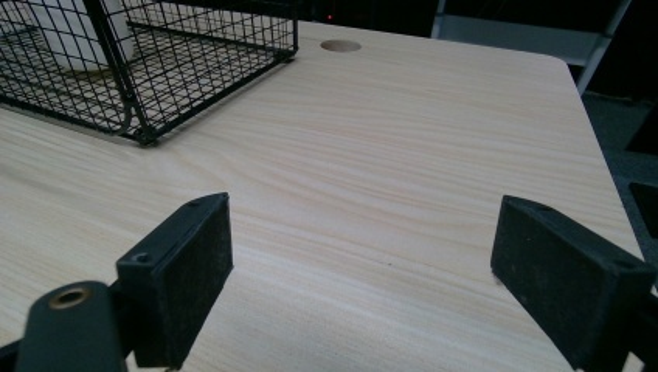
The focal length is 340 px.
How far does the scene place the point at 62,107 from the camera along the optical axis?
10.29 inches

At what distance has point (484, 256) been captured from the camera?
0.16 meters

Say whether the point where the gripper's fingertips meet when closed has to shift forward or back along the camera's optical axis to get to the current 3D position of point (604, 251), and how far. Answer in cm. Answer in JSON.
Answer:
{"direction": "back", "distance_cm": 4.7}

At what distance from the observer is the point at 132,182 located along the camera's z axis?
0.20m

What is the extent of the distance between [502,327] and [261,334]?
0.317 ft

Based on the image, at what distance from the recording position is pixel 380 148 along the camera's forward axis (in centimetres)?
23.6

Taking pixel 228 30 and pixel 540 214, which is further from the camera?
pixel 228 30

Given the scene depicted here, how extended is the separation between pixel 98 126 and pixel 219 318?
182 mm

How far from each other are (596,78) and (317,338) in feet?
7.14

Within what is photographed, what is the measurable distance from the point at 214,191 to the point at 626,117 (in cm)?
234.9

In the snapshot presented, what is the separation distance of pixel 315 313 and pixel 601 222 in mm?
166

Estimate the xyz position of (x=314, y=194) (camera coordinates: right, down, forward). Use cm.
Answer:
(-0.8, 0.5, 19.7)

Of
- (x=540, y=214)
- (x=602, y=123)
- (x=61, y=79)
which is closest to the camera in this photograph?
(x=540, y=214)

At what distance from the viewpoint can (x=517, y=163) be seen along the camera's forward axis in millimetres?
226

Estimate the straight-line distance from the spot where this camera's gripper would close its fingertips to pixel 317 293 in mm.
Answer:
55

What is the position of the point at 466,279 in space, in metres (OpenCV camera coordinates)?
(0.063, 0.043, 0.153)

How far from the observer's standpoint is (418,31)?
1.85 m

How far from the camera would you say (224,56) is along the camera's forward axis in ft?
1.19

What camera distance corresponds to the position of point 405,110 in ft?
0.92

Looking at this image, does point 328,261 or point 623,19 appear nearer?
point 328,261

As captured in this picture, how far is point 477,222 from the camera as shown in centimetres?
18.2

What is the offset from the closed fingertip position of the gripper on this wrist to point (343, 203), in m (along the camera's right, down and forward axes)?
(0.000, 0.004, 0.079)

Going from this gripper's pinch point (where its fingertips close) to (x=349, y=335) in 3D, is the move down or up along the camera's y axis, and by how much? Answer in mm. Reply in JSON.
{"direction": "down", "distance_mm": 52}

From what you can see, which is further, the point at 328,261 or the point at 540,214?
the point at 328,261

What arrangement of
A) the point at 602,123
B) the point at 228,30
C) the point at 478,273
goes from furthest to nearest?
the point at 602,123
the point at 228,30
the point at 478,273

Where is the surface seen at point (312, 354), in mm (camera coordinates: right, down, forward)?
(-6, 63, 126)

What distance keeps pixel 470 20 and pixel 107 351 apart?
2.08m
